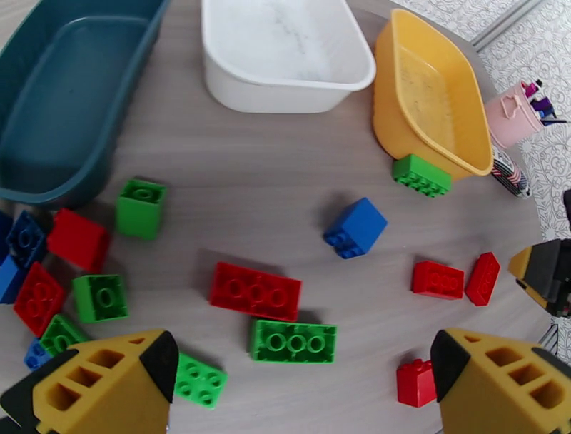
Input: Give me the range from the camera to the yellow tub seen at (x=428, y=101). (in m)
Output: Around 0.379m.
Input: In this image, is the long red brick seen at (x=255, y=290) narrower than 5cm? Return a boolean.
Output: true
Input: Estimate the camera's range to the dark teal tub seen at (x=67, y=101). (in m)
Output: The camera is 0.199m from the dark teal tub seen at (x=67, y=101).
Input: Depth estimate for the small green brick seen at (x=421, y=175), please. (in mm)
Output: The small green brick seen at (x=421, y=175) sits about 291mm away.
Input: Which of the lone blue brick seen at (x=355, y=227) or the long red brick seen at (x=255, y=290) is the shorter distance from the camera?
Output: The long red brick is closer to the camera.
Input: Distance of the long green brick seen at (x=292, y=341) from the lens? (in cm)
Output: Roughly 21.4cm.
